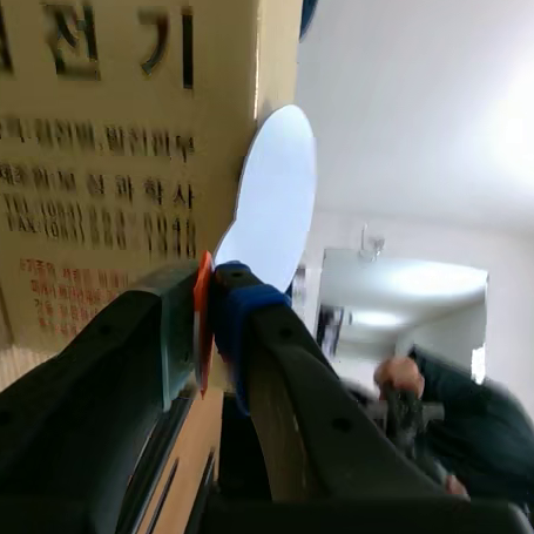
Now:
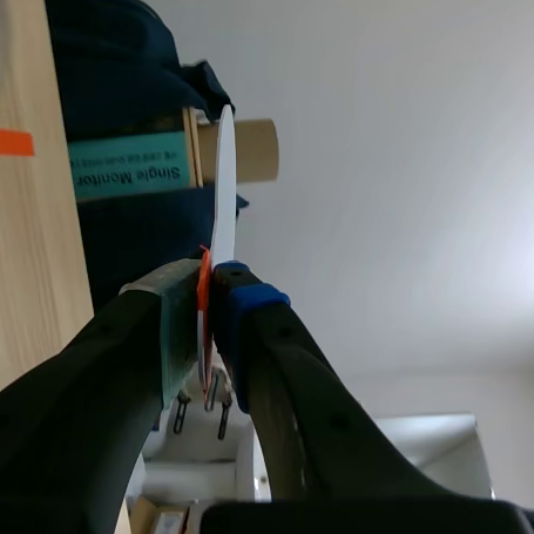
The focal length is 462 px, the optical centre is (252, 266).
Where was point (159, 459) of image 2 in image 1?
hidden
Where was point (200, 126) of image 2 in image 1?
out of view
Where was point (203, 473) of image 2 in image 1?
hidden
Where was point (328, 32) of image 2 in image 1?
out of view
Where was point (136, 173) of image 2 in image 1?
out of view
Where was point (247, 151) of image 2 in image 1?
out of view
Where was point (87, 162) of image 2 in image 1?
out of view
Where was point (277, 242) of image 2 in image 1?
[357, 41]
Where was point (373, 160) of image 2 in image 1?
out of view
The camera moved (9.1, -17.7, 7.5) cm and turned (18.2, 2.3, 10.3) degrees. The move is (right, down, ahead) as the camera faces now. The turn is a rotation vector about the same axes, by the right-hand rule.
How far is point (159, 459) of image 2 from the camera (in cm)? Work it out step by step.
Match in image 1: hidden, so can't triangulate
Depth ~ 237.6 cm
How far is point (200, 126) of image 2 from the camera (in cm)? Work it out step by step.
Match in image 1: out of view, so can't triangulate
Depth ~ 54.7 cm
